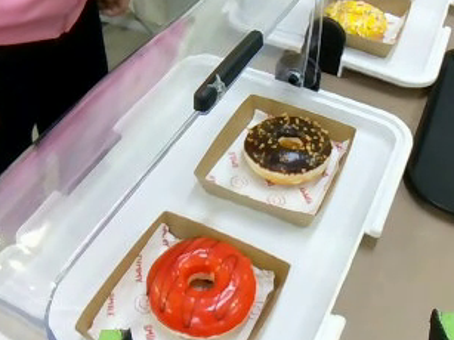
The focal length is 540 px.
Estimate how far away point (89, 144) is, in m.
0.346
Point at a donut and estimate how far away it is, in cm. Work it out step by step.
Pixel: (200, 283)
Opposite edges: (147, 288), (256, 288)
Apparent span = 256 - 147 = 109 px
Real span ~ 9.3 cm
Distance from the camera = focal length * real span / apparent span = 540 * 9.3 / 109 = 46.1 cm
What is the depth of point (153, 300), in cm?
43.6
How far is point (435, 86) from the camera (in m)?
0.691
